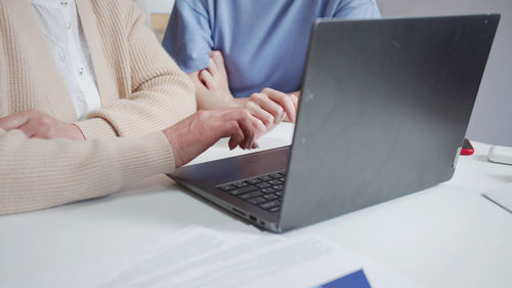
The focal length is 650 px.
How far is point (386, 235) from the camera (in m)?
0.715
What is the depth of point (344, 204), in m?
0.733
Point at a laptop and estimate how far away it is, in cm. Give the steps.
Location: (359, 122)
Edge pixels: (230, 211), (498, 21)
Size in the image = sqrt((498 - 230)^2 + (211 - 21)^2) = 329 px
Real size ≈ 36.0 cm
Depth = focal length * real size / size in the image = 650 * 36.0 / 329 = 71.1 cm
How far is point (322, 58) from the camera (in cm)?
62.0
